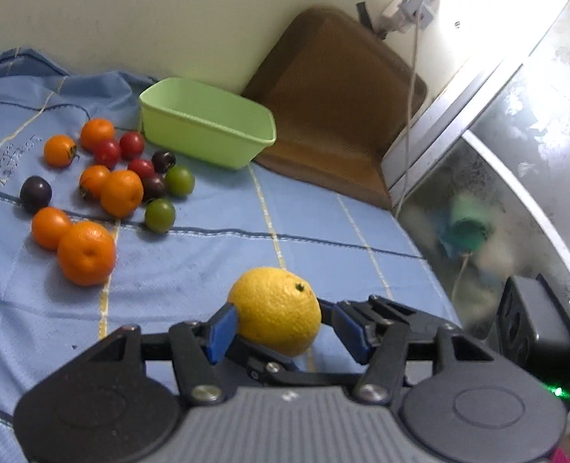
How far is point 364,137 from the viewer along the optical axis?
1.860ft

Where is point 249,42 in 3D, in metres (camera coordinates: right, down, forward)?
(-0.056, -0.295, 0.364)

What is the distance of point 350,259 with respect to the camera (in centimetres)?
34.1

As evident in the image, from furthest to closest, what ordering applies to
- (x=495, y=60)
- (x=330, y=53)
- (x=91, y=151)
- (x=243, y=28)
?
1. (x=495, y=60)
2. (x=330, y=53)
3. (x=243, y=28)
4. (x=91, y=151)

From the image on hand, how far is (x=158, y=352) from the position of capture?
0.086 m

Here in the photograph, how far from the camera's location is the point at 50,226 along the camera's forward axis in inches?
5.48

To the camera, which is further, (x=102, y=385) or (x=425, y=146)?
(x=425, y=146)

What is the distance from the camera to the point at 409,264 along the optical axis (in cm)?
42.7

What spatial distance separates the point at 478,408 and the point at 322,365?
184 mm

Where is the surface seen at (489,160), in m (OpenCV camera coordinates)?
(0.452, -0.163, 0.489)

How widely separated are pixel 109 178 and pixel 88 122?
0.103 m

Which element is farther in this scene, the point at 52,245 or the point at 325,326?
the point at 325,326

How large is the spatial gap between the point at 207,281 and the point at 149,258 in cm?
4.9

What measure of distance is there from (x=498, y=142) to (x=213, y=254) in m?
0.626

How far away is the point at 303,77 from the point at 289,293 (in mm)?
397

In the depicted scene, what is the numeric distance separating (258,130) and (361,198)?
0.762 ft

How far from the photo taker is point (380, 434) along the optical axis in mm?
44

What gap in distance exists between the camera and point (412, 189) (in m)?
0.657

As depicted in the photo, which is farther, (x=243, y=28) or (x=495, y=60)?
(x=495, y=60)

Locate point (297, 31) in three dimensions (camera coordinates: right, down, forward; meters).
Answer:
(0.018, -0.306, 0.351)

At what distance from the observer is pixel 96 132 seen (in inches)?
8.65

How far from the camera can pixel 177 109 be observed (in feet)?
1.270

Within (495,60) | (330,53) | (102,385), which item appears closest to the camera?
(102,385)
